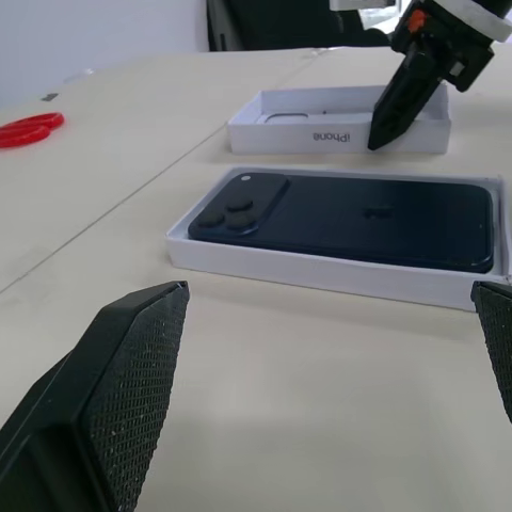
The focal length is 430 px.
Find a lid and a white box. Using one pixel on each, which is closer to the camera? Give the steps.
Lid: pixel (314, 133), depth ≈ 33.7 cm
White box: pixel (324, 272), depth ≈ 20.7 cm
Comparison: 20.7 < 33.7
Closer: white box
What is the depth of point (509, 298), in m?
0.085
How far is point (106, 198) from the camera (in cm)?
32.6
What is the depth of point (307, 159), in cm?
34.2
